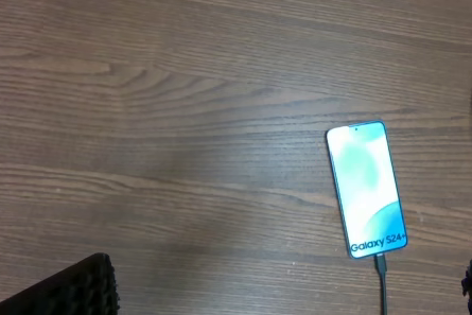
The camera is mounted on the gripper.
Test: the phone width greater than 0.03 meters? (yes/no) yes
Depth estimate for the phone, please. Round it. 0.41 meters
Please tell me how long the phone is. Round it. 0.16 meters
